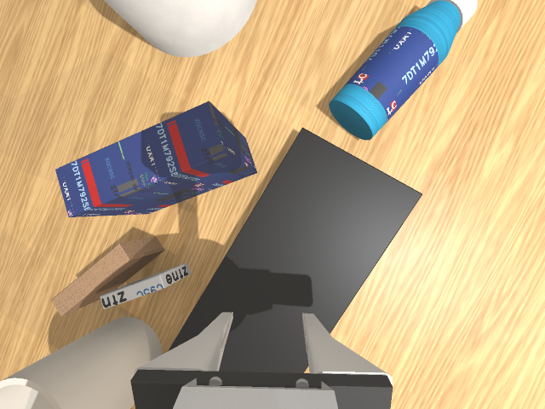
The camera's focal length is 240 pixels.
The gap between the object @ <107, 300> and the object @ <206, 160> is 0.06 m.
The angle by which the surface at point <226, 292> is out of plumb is 90 degrees.
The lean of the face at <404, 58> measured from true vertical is 85 degrees.
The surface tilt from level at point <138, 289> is 0 degrees.
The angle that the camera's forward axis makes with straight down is 10 degrees.
